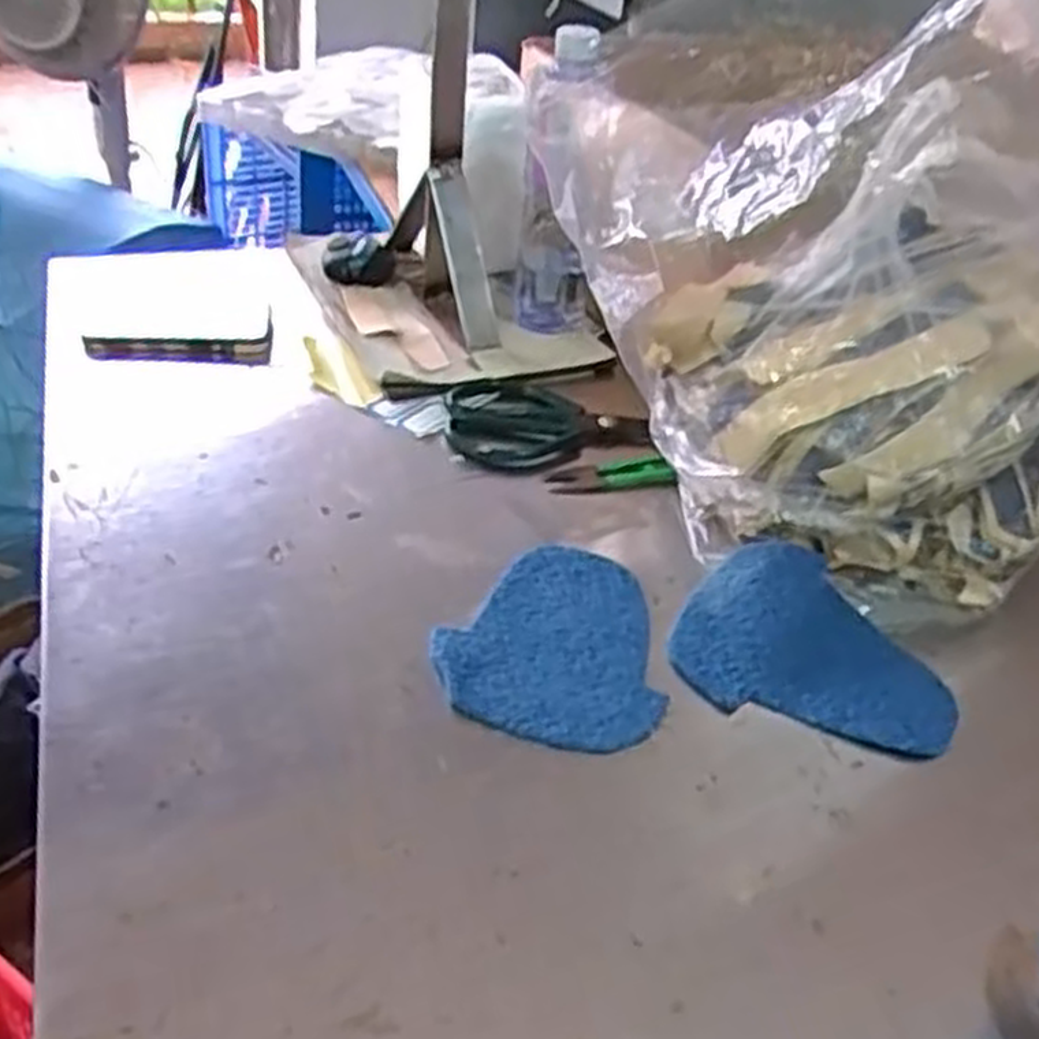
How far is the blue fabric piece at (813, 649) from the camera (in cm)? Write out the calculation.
Edges: (727, 556), (927, 759)
True size ≈ 16.0 cm
Size in pixels = √((927 - 727)² + (759 - 556)²) = 285 px
Focal length ≈ 1080 px
Depth = focal length × true size / size in pixels = 1080 × 16.0 / 285 = 60.6 cm
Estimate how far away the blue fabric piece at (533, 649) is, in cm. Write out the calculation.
Edges: (429, 649), (649, 649)
True size ≈ 12.5 cm
Size in pixels = 649 - 429 = 220 px
Depth = focal length × true size / size in pixels = 1080 × 12.5 / 220 = 61.4 cm
